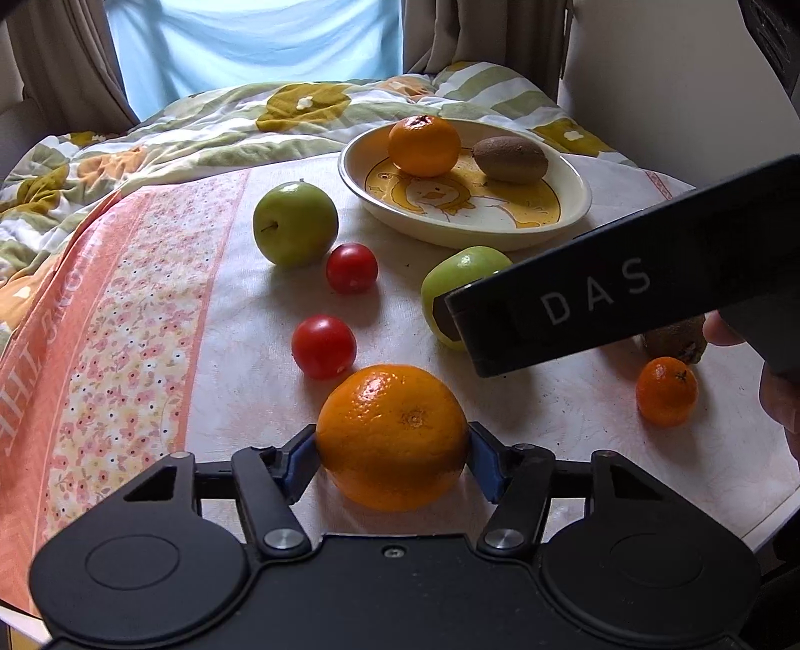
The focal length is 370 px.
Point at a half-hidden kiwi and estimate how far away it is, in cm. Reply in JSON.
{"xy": [674, 335], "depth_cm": 16.7}
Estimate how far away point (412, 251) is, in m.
0.243
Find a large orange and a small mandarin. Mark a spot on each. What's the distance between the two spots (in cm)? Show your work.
Large orange: at (393, 435), depth ≈ 11.5 cm
Small mandarin: at (666, 390), depth ≈ 15.1 cm
Offset across the image ≈ 13.8 cm
Depth offset = 15.1 − 11.5 = 3.6 cm
Straight-line distance = √(offset across the image² + depth offset²) = √(13.8² + 3.6²) = 14.3 cm
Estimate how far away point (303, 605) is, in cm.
4.6
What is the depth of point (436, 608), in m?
0.046
